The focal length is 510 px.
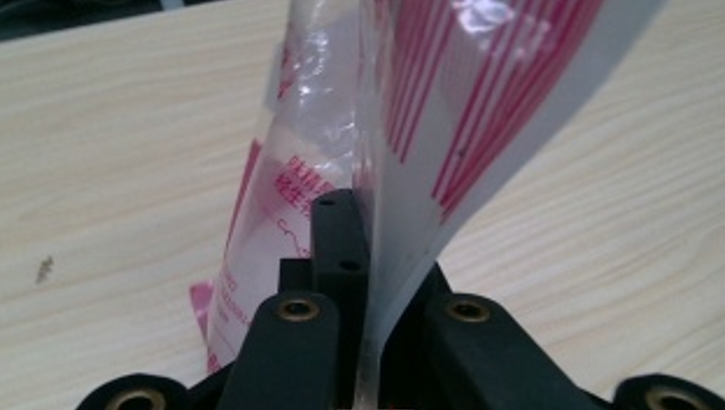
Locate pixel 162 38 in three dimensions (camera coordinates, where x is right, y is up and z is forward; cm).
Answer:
(-14.9, 12.4, 37.0)

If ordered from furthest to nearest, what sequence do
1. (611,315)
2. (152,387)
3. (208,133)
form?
(208,133) > (611,315) > (152,387)

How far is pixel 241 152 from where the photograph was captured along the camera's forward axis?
299 mm

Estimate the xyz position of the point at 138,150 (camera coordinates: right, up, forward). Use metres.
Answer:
(-0.133, 0.033, 0.292)

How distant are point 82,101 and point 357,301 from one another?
0.305 m

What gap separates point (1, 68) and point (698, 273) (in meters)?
0.444

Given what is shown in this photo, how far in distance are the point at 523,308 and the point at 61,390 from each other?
211 millimetres

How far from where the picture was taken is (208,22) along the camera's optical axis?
1.277 ft

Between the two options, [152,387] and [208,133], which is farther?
[208,133]

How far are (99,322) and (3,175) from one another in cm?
12.0

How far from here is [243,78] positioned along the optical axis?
1.136ft

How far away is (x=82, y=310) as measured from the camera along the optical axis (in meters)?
0.222

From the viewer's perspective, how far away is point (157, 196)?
270mm

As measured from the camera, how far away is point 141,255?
245 mm

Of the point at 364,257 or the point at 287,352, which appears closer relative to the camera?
the point at 287,352

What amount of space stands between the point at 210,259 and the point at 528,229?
0.169 m

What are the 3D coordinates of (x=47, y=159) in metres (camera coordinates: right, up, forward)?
(-0.183, 0.027, 0.281)

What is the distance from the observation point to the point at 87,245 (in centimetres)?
24.5

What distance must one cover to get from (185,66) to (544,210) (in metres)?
0.253

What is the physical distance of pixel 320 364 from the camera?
63 mm

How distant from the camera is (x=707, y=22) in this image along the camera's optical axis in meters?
0.450

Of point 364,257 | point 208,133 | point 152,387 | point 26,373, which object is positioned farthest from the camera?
point 208,133
